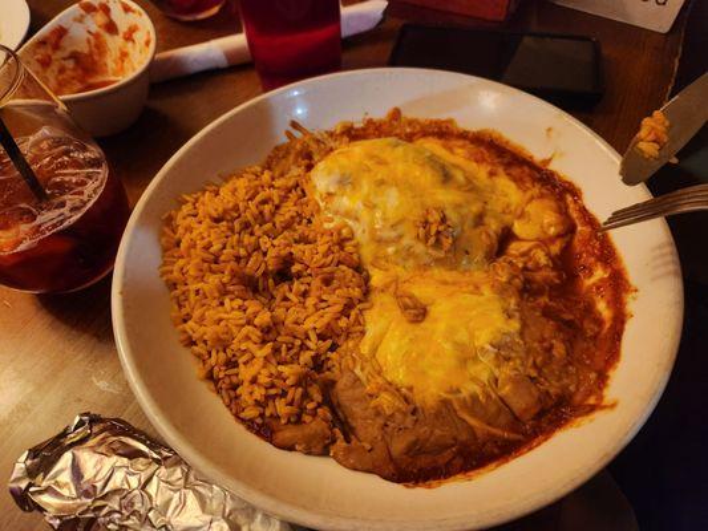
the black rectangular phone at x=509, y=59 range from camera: 587mm
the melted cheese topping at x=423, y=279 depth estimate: 462mm
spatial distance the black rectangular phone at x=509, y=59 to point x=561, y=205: 146mm
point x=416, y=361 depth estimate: 425mm
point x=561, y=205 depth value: 493mm
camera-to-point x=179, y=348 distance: 443mm
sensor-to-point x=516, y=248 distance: 480mm
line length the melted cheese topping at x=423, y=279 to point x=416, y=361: 56mm
